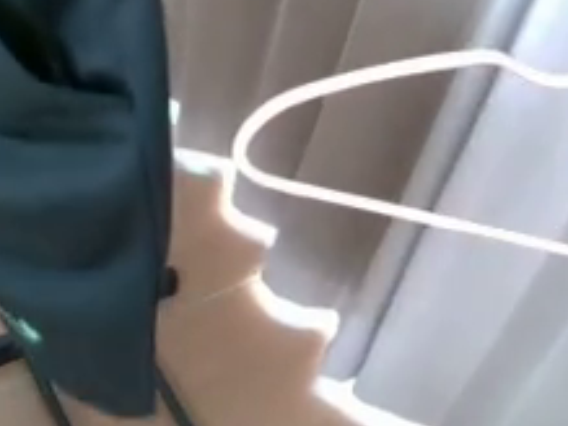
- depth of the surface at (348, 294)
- 141.6 centimeters
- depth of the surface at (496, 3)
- 90.1 centimeters
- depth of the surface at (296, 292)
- 148.3 centimeters
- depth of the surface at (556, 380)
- 105.1 centimeters
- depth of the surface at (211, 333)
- 144.3 centimeters
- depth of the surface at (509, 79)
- 91.7 centimeters
